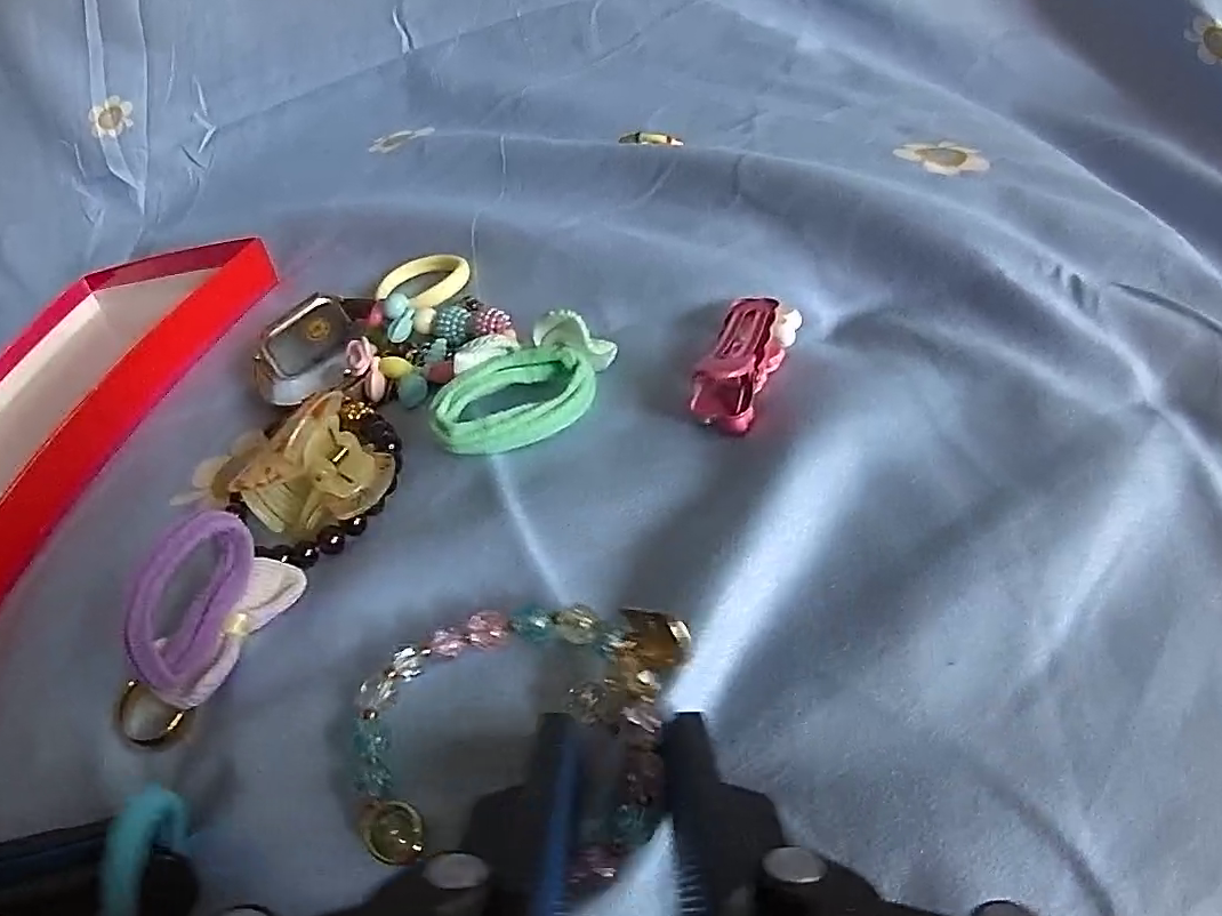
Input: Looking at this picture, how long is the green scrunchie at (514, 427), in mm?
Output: 45 mm
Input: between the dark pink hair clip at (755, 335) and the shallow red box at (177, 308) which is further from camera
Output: the shallow red box
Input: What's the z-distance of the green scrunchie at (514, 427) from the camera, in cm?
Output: 17.8 cm
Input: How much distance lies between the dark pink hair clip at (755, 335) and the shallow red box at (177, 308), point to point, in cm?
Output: 25.1 cm
